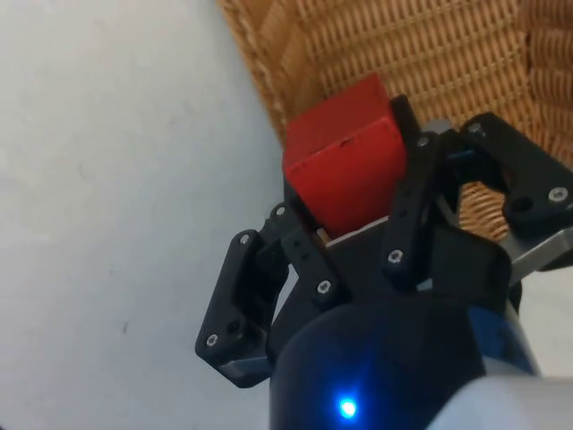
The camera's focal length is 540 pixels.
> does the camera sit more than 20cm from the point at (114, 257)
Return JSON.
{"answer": true}
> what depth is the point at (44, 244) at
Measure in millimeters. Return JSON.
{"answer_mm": 451}
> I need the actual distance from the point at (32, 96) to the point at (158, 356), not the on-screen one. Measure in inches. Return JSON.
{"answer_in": 11.0}
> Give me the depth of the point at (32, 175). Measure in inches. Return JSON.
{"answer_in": 16.2}
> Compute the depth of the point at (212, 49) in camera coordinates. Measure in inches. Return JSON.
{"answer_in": 13.9}
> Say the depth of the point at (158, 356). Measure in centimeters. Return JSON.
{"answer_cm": 54.1}
